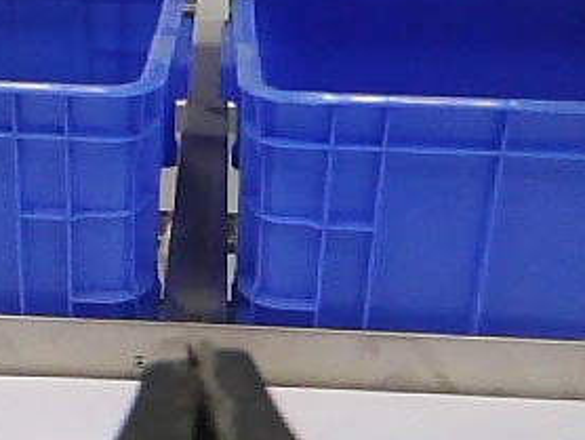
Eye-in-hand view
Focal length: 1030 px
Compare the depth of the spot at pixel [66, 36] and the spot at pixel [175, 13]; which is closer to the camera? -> the spot at pixel [175, 13]
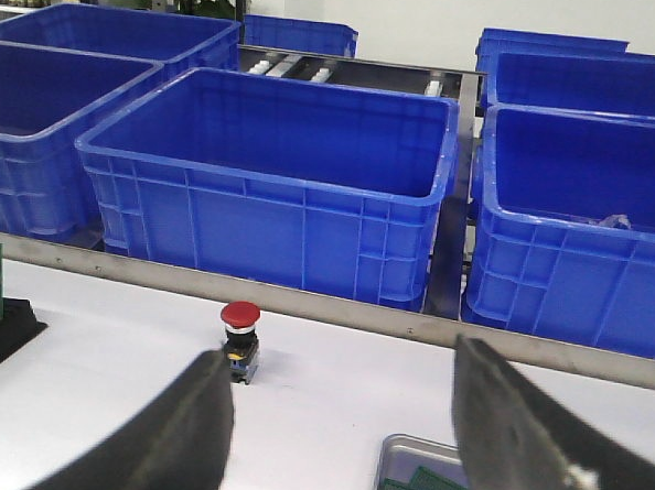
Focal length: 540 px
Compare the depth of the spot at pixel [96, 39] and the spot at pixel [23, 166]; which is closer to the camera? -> the spot at pixel [23, 166]
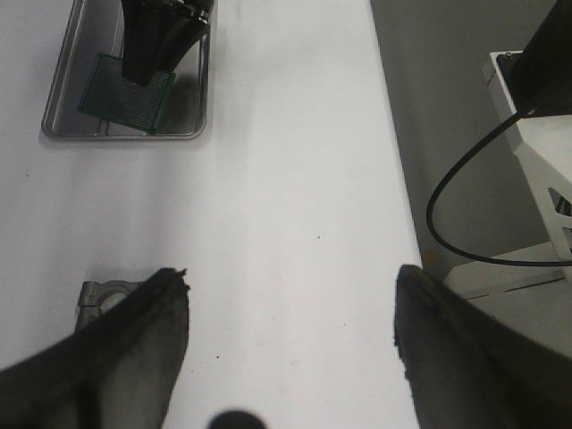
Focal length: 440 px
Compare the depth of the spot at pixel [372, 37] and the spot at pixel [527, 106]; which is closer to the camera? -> the spot at pixel [527, 106]
